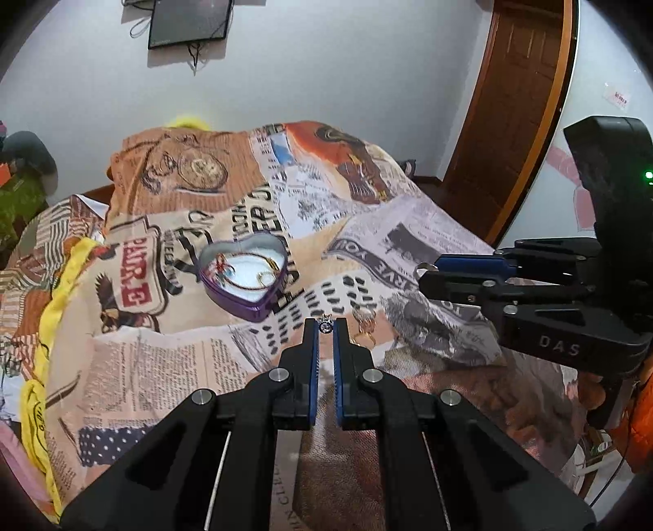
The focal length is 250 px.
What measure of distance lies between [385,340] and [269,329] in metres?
0.111

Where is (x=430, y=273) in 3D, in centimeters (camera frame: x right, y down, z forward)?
(6.4, 0.6, 14.6)

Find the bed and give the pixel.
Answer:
(163, 367)

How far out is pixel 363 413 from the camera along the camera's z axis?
0.066m

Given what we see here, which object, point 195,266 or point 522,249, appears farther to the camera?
point 195,266

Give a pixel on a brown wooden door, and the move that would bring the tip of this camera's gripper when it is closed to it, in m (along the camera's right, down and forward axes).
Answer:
(509,122), offset (1.345, -1.072, 1.129)

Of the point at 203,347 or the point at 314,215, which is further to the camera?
the point at 314,215

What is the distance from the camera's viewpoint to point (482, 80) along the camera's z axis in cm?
131.0

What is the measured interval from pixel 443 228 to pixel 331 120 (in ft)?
4.249

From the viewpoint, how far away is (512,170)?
1362mm

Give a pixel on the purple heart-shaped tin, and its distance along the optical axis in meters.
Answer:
(244, 278), 0.250 meters

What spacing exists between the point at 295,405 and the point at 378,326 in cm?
14.9

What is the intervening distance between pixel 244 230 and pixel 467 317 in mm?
288

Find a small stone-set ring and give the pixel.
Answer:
[325, 326]

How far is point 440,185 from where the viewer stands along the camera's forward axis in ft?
6.828

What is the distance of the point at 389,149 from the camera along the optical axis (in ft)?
5.586

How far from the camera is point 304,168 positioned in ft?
1.598

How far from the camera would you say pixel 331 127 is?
0.717 m

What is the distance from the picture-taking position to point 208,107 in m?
1.009

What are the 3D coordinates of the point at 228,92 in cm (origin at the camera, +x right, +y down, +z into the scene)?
(-51.2, -88.0, 100.1)

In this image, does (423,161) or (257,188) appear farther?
(423,161)
